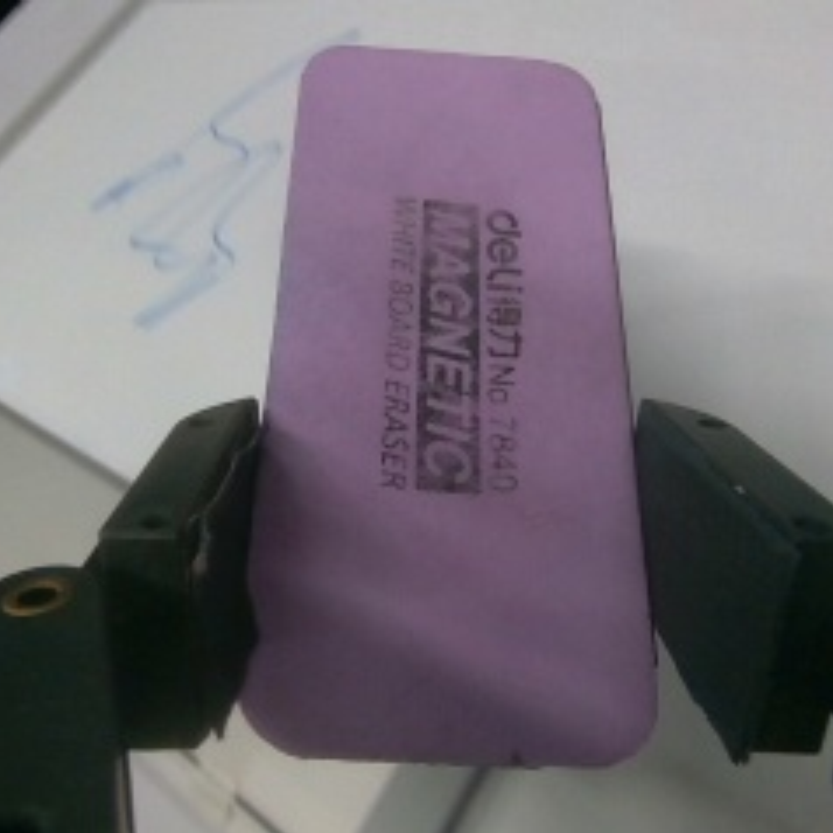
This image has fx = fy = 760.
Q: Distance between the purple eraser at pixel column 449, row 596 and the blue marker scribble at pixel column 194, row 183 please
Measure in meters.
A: Somewhere around 0.260 metres.
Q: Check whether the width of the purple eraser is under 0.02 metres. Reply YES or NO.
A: NO
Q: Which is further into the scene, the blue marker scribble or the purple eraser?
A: I think the blue marker scribble.
